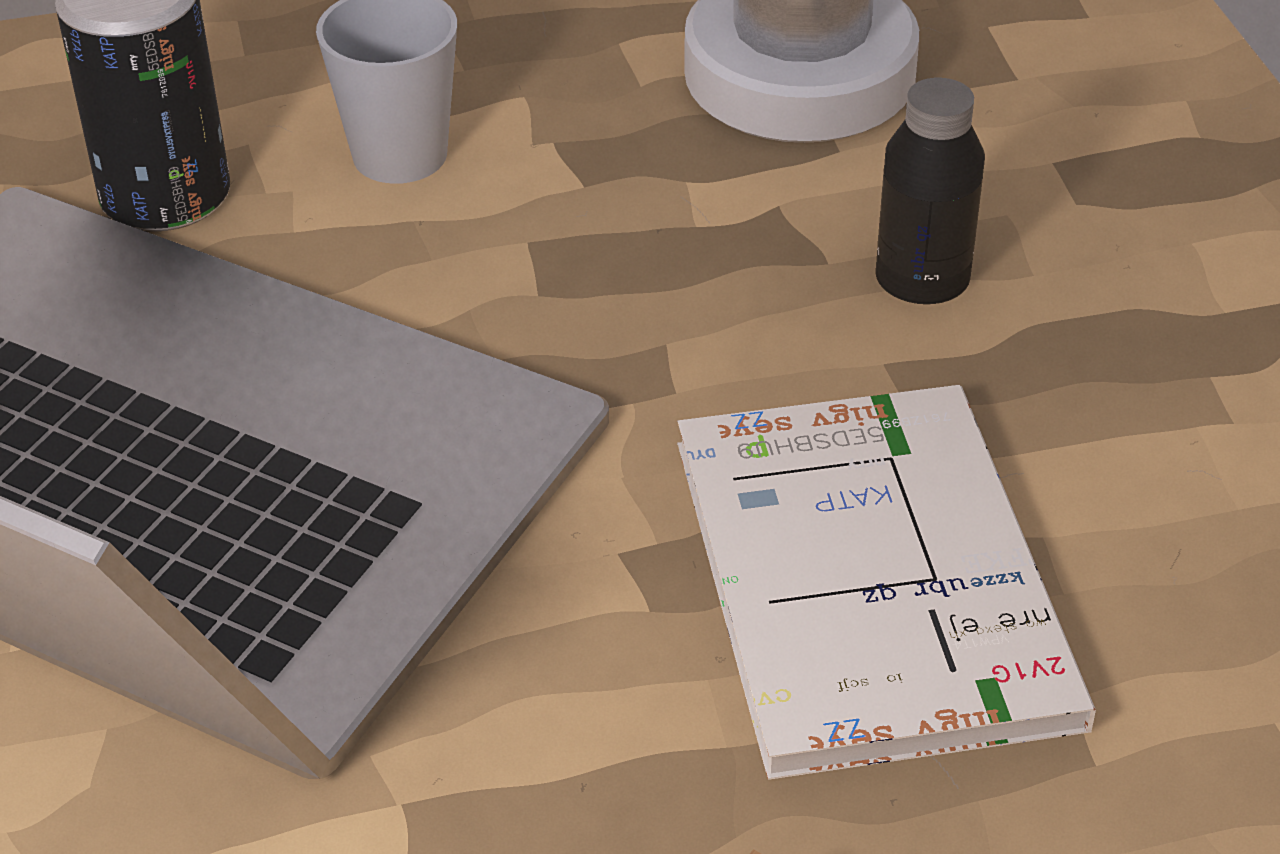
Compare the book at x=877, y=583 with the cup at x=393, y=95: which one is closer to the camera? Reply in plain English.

The book is nearer the lens.

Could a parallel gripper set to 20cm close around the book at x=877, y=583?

Yes.

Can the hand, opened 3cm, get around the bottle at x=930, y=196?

No.

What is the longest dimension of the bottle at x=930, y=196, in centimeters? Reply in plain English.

close to 11.0cm

